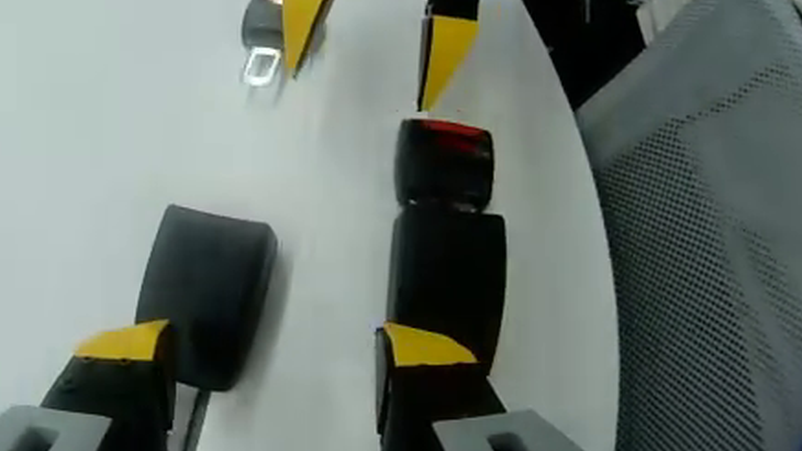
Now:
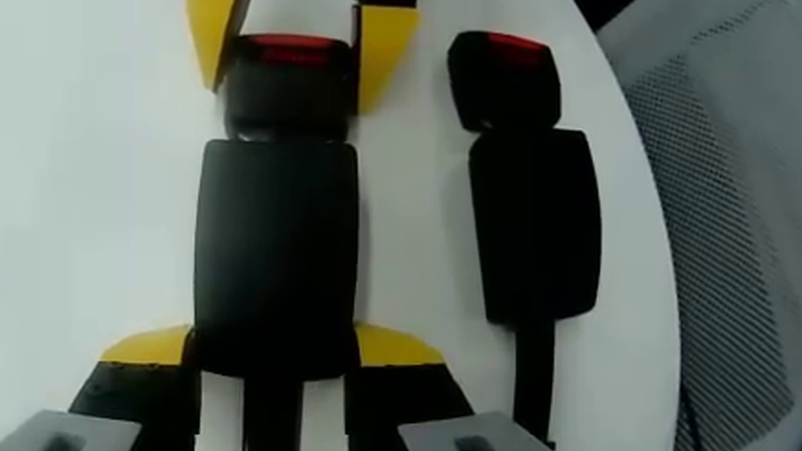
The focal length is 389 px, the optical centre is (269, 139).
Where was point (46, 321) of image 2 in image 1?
[47, 309]
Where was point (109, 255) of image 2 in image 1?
[101, 268]
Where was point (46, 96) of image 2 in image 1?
[74, 139]
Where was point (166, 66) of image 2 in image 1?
[167, 129]
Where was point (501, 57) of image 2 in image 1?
[440, 143]
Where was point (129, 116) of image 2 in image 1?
[133, 165]
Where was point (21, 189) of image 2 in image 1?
[45, 209]
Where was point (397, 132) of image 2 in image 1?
[340, 202]
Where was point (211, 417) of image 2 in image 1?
hidden
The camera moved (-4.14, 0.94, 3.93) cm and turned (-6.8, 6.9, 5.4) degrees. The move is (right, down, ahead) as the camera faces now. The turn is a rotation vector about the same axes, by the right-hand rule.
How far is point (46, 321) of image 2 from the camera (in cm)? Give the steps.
Match in image 1: (47, 309)
Lens distortion: too large to triangulate
Depth by eye ≈ 12.7 cm
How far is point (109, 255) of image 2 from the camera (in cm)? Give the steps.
Match in image 1: (101, 268)
Lens distortion: too large to triangulate
Depth by eye ≈ 14.1 cm
